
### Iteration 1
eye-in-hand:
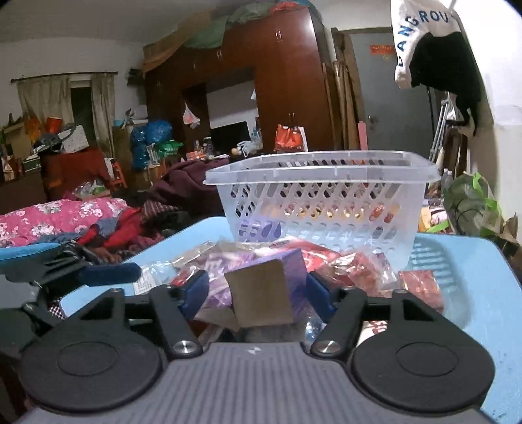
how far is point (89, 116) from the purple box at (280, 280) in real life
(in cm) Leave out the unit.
409.0
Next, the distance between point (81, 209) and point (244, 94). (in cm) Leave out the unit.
254.0
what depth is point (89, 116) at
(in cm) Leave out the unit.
282.0

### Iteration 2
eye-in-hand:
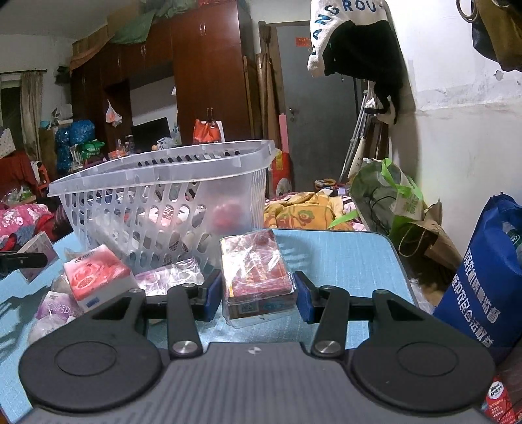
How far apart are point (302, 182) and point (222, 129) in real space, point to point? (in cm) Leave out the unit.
106.4
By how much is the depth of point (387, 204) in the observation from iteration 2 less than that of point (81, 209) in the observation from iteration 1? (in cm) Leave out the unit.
40.8
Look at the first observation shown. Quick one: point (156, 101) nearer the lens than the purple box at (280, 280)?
no
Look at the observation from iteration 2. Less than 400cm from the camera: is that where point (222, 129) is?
yes
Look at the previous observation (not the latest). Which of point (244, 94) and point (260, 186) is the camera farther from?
point (244, 94)
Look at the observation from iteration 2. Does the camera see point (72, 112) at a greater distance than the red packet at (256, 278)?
yes
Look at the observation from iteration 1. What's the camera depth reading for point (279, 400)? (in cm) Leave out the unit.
4.1
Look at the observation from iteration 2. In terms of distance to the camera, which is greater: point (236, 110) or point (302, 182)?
point (302, 182)
